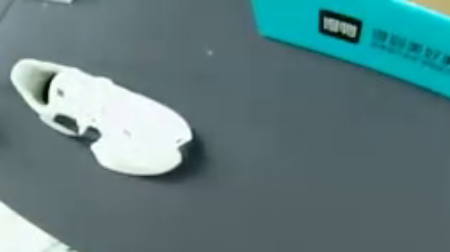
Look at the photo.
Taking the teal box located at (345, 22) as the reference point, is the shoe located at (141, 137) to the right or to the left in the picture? left
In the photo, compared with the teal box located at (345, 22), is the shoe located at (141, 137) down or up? down
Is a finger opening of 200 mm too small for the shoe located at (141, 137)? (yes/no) no
